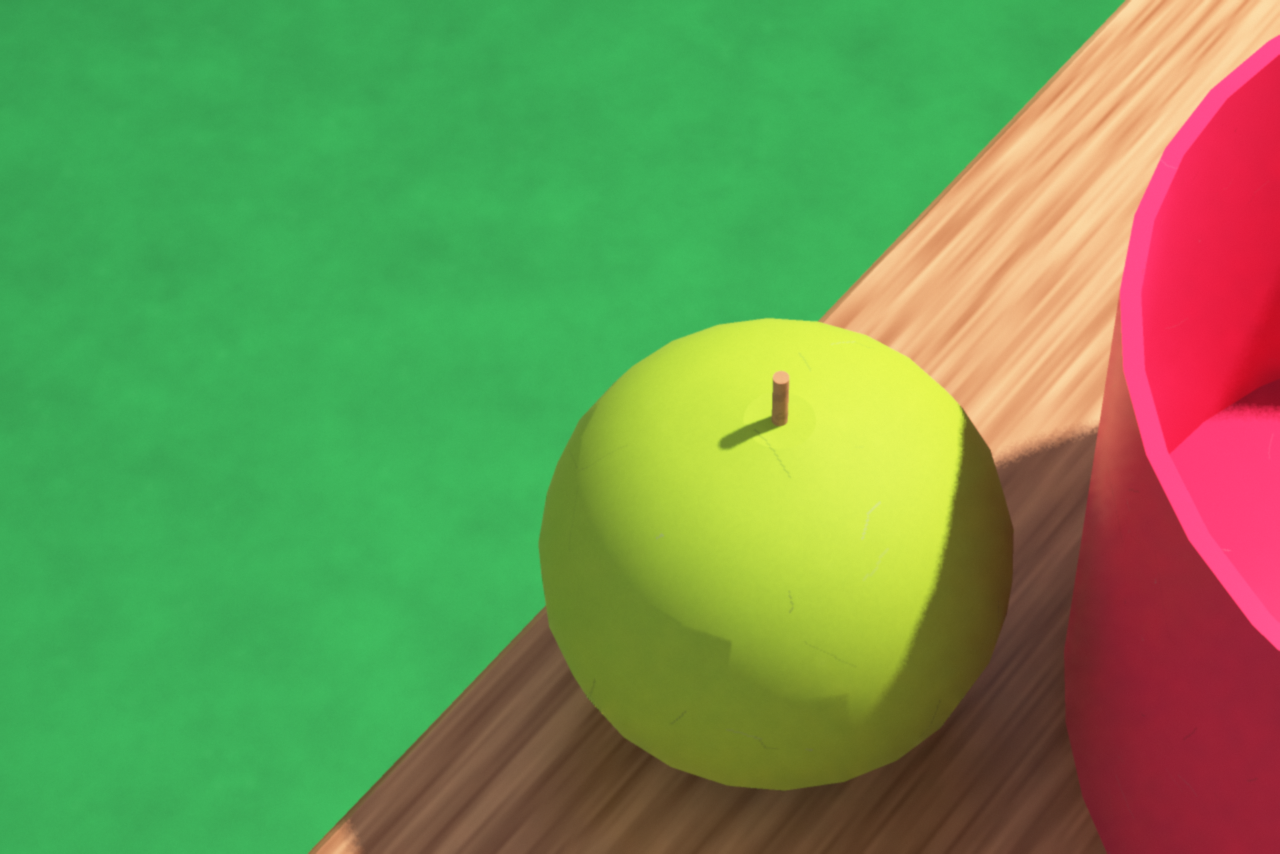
how far is the spot at pixel (687,722) from the spot at pixel (1076,79) in real life
[A] 1.0 inches
[B] 7.9 inches
[C] 2.0 inches
[D] 4.0 inches
[B]
Please verify whether the lens is less than 100 inches from the spot at pixel (840,19).
[A] Yes
[B] No
[A]
Distance from the spot at pixel (1256,567) to the spot at pixel (748,413)?
[A] 16.6 inches
[B] 8.6 inches
[C] 32.0 inches
[D] 4.4 inches
[D]
Which lies at a shorter distance from the camera: the spot at pixel (687,722) or the spot at pixel (1256,567)?
[A] the spot at pixel (687,722)
[B] the spot at pixel (1256,567)
[A]
